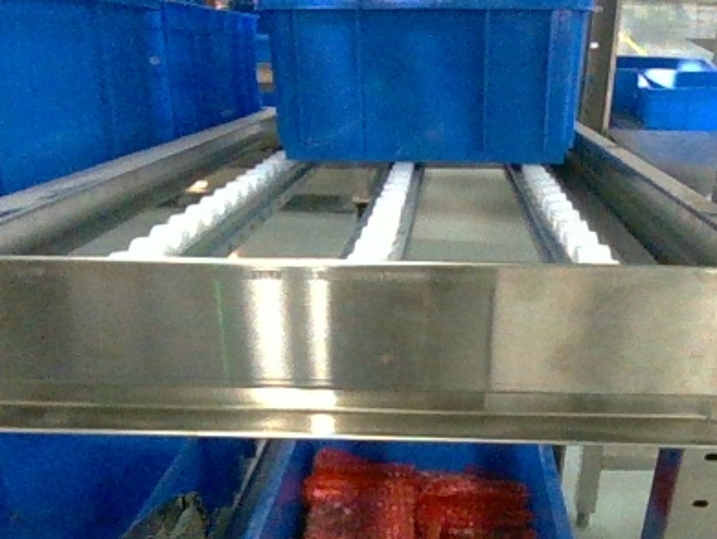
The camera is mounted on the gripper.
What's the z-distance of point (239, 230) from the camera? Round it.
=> Looks like 65 centimetres.
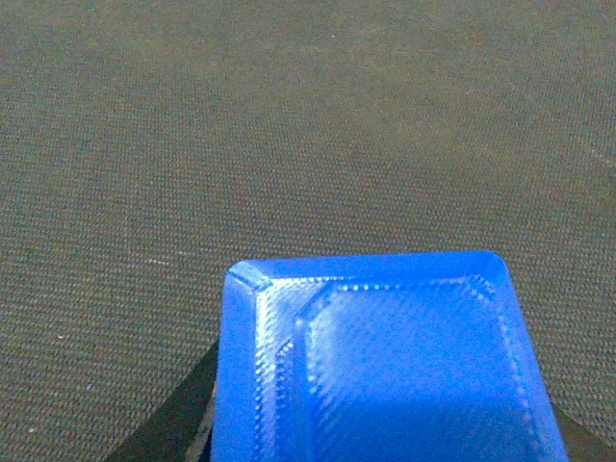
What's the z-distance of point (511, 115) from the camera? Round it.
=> Looks like 17 centimetres.
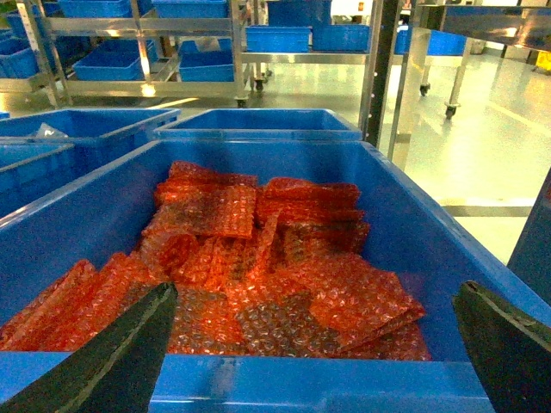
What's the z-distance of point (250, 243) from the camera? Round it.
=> Looks like 41 centimetres.
